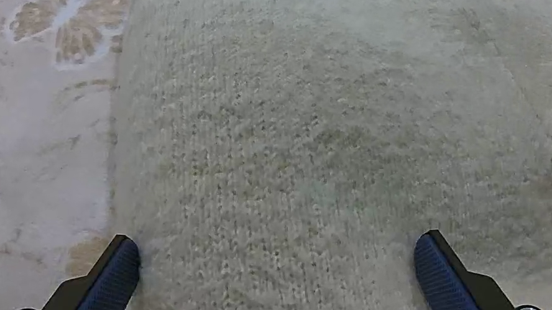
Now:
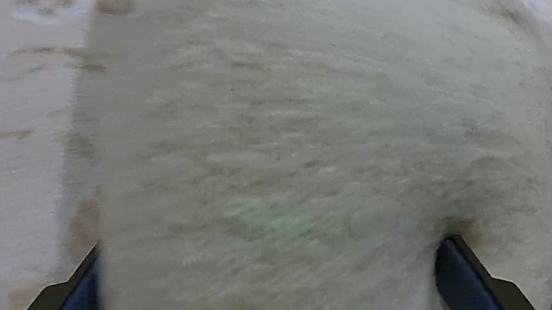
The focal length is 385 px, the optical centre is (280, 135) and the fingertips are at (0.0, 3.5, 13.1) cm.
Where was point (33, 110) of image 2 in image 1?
[79, 124]
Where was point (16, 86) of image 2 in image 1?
[65, 111]
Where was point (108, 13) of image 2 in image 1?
[118, 53]
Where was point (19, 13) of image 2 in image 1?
[59, 66]
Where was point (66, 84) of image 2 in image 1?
[100, 102]
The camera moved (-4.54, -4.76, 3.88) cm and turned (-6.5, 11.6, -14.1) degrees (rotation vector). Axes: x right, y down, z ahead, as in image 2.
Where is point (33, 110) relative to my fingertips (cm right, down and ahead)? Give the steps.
Match in image 1: (79, 124)
Lens distortion: noticeable, but triangulation still works here
Without the rotation = (79, 124) rotated by (6.5, -11.6, 14.1) degrees = (-21, 8)
Disparity in y = 8 - 110 = -102 px
Pixels from centre = 8 - 135 = -127 px
Depth = (focal length × move down - pixels from centre × move ahead) / disparity = (385 × (-4.76) - (-127) × 3.88) / (-102) = (-1832.6 - (-492.76)) / (-102) = -1339.84 / (-102) = 13.1 cm
Right of the camera ≈ -9.9 cm
Down from the camera ≈ -1.0 cm
Offset = (right, down, depth) - fingertips = (-9.9, -1.0, 13.1) - (0.0, 3.5, 13.1) = (-9.9, -4.5, 0.0) cm
Between the fingers? no
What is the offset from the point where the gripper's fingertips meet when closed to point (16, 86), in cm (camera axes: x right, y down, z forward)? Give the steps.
Match in image 1: (65, 111)
Lens distortion: noticeable, but triangulation still works here
Without the rotation = (65, 111) rotated by (6.5, -11.6, 14.1) degrees = (-37, -12)
Disparity in y = -12 - 86 = -98 px
Pixels from centre = -12 - 135 = -147 px
Depth = (focal length × move down - pixels from centre × move ahead) / disparity = (385 × (-4.76) - (-147) × 3.88) / (-98) = (-1832.6 - (-570.36)) / (-98) = -1262.24 / (-98) = 12.9 cm
Right of the camera ≈ -10.8 cm
Down from the camera ≈ -2.0 cm
Offset = (right, down, depth) - fingertips = (-10.8, -2.0, 12.9) - (0.0, 3.5, 13.1) = (-10.8, -5.5, -0.2) cm
Between the fingers? no
